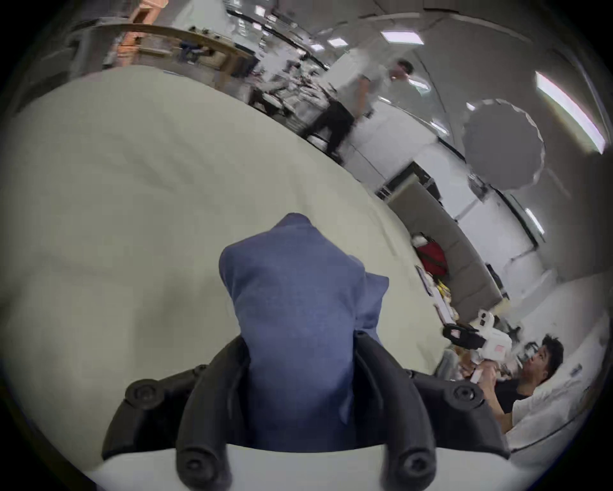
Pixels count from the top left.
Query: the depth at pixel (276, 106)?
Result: ~276.5 cm
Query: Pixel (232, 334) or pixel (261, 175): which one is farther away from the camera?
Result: Pixel (261, 175)
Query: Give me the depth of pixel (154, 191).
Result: ~14.9 cm
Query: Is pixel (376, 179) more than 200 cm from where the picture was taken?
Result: Yes
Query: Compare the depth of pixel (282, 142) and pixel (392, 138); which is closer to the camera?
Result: Pixel (282, 142)
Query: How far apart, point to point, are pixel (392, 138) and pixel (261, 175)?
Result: ~332.9 cm
